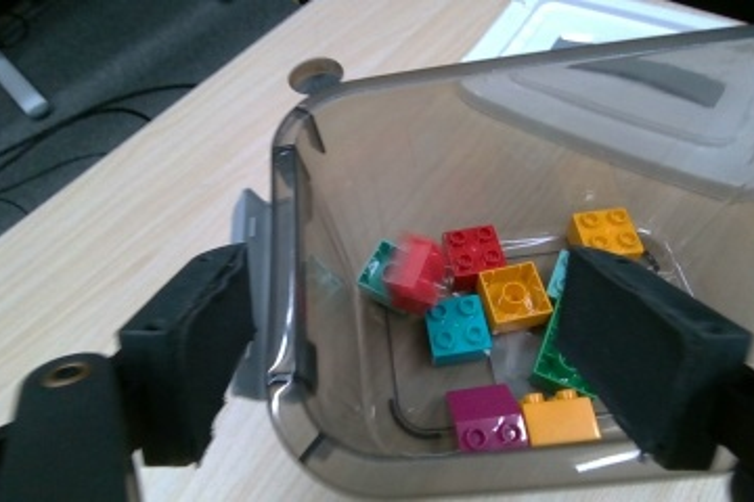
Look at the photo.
0.018m: is the teal block at (459, 339) wider than that? Yes or no?
Answer: yes
Between the orange block at (562, 423) and the teal block at (459, 339), which is nearer the lens?
Answer: the orange block
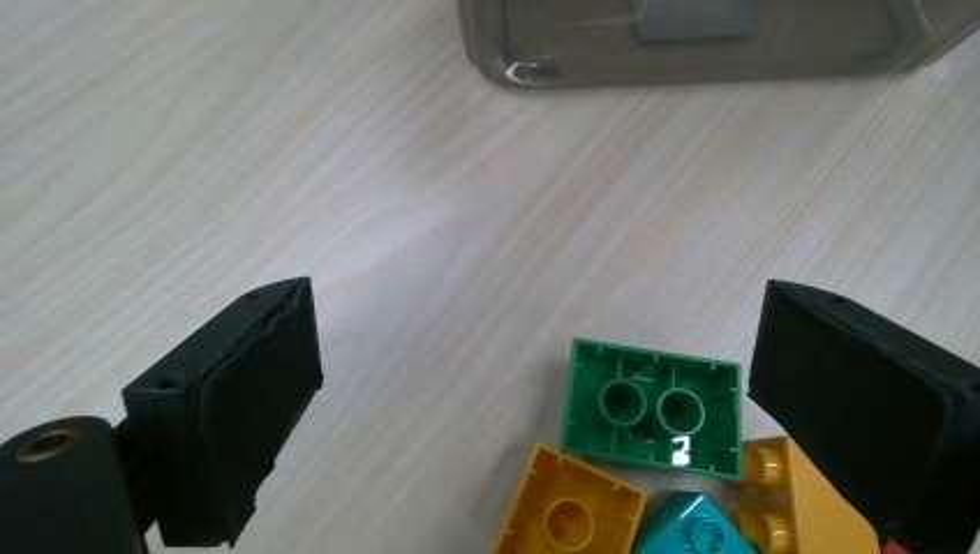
0.05m: is the green brick wider than that? Yes or no?
Answer: no
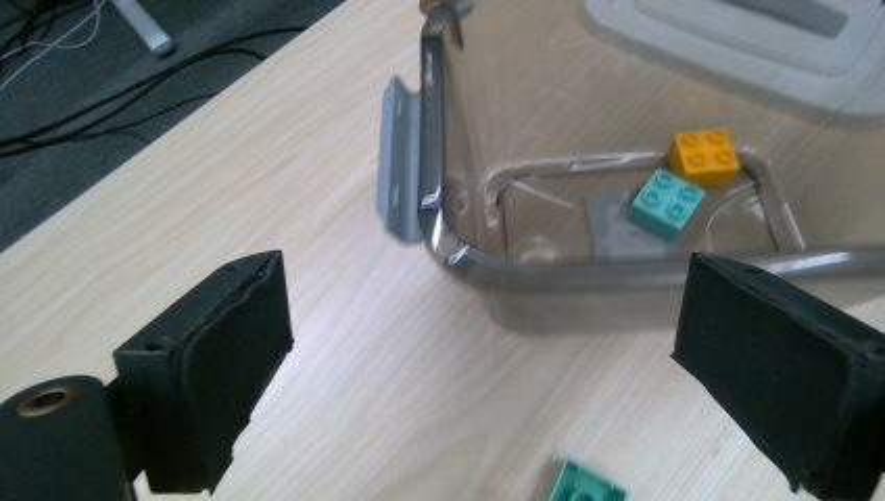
0.02m: is the teal studded plastic brick at (668, 199) wider than that? Yes or no?
Answer: yes
